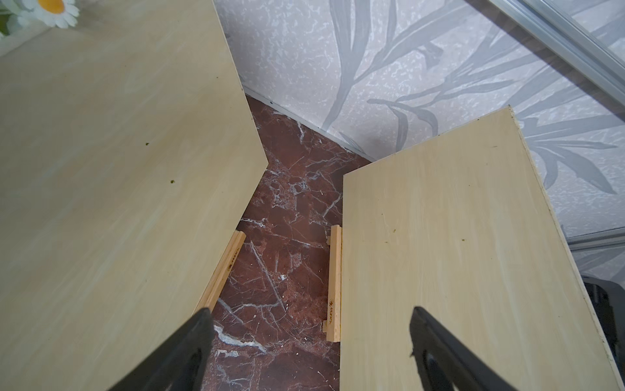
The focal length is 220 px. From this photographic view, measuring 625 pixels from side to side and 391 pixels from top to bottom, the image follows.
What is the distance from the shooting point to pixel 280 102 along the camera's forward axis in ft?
1.929

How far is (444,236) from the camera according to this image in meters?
0.281

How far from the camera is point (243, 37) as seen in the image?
1.610 ft

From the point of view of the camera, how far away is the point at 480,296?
0.236 m

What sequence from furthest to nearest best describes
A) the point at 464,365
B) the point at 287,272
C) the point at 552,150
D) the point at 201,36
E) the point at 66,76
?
the point at 552,150, the point at 287,272, the point at 201,36, the point at 66,76, the point at 464,365

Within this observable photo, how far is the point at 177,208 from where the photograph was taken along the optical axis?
0.250 metres

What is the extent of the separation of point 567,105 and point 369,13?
404mm

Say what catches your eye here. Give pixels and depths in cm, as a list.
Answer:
- wooden ledge strip (335, 281): 37.7 cm

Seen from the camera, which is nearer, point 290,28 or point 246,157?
point 246,157

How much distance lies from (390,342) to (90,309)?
0.318 metres

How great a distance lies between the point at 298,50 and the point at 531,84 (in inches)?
17.69

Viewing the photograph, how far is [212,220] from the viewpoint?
317mm

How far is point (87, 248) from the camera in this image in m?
0.172

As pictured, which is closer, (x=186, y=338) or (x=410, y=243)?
(x=186, y=338)

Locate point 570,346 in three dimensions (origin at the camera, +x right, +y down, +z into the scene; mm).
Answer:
(216, 119, 182)

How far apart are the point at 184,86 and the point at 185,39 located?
4.0 cm

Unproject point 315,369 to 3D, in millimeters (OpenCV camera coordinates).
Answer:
(8, 293, 391)

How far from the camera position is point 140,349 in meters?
0.243
